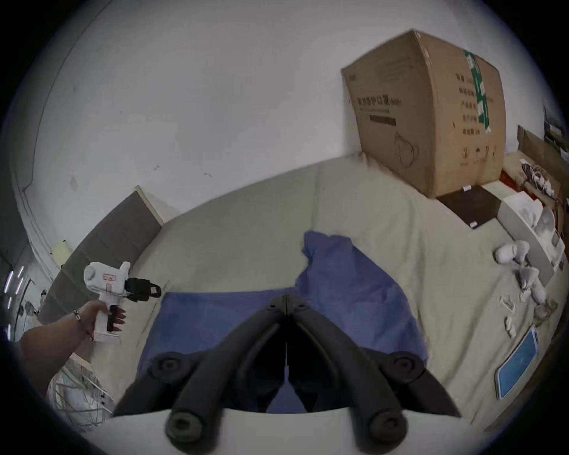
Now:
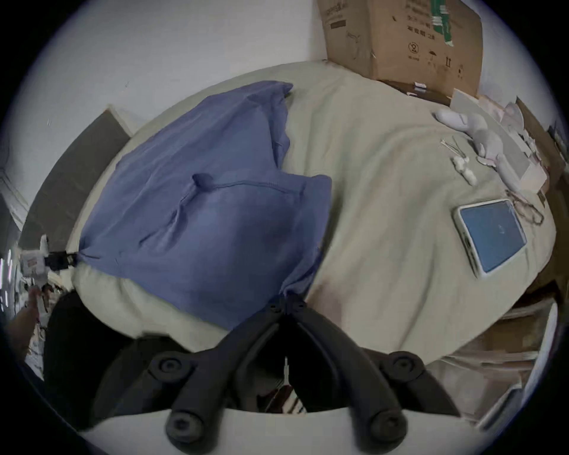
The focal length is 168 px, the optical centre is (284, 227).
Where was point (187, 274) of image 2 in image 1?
out of view
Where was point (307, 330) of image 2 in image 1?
on the gripper
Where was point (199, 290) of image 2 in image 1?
out of view
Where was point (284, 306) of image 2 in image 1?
on the gripper
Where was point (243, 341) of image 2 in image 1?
on the gripper
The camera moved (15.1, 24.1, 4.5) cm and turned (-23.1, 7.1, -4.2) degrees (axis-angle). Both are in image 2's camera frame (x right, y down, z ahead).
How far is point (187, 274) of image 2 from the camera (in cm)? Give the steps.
Same point in image 1: out of view, so can't triangulate
Depth ≈ 14.5 cm
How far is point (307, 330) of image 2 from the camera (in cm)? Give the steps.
Same point in image 1: it moves with the camera, so can't triangulate
Depth ≈ 6.9 cm
